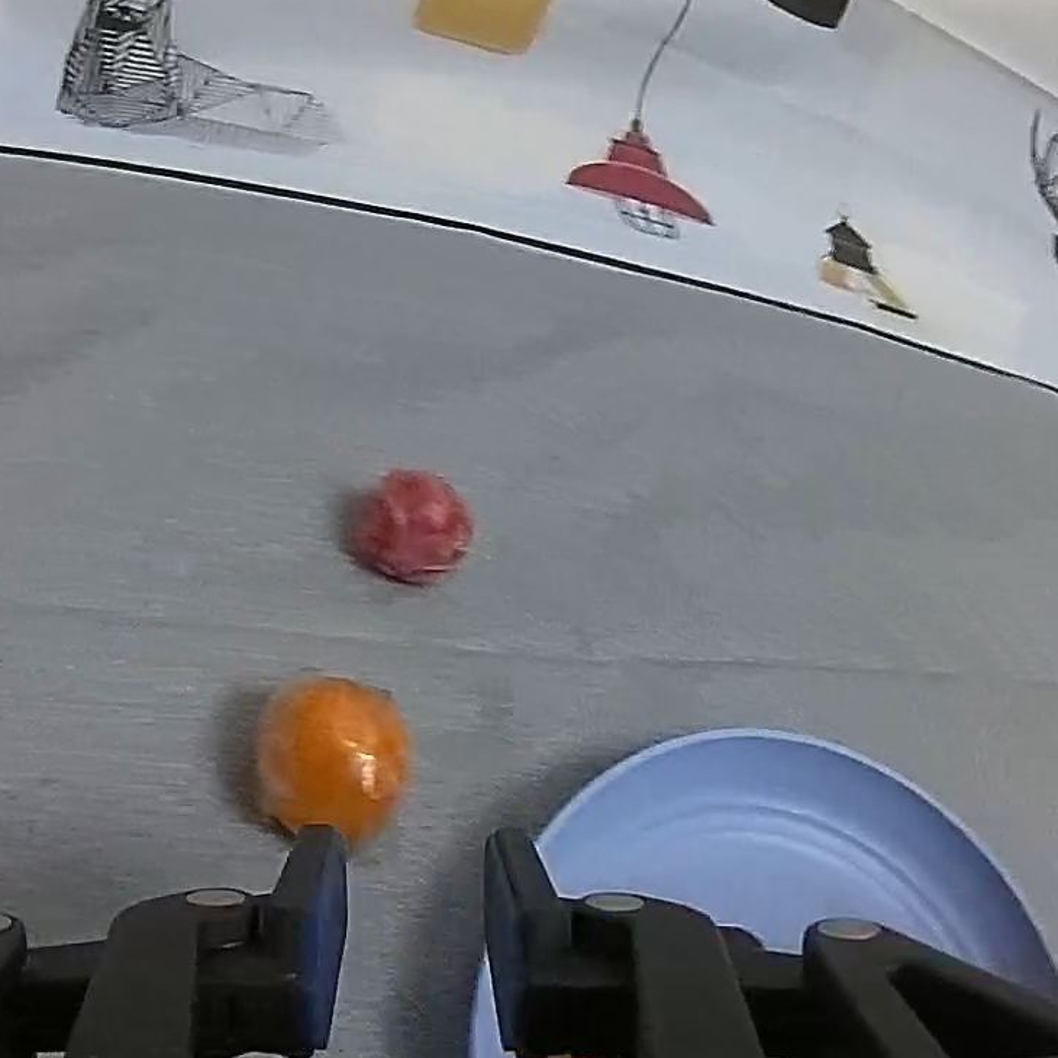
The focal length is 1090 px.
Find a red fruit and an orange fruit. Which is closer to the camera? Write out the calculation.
Red fruit: at (410, 534), depth ≈ 31.1 cm
Orange fruit: at (329, 750), depth ≈ 24.6 cm
Depths: 24.6 < 31.1
Answer: orange fruit
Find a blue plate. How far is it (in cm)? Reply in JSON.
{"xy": [757, 828], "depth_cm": 30.1}
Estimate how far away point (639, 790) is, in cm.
28.0
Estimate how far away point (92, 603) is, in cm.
27.8
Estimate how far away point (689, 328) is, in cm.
45.4
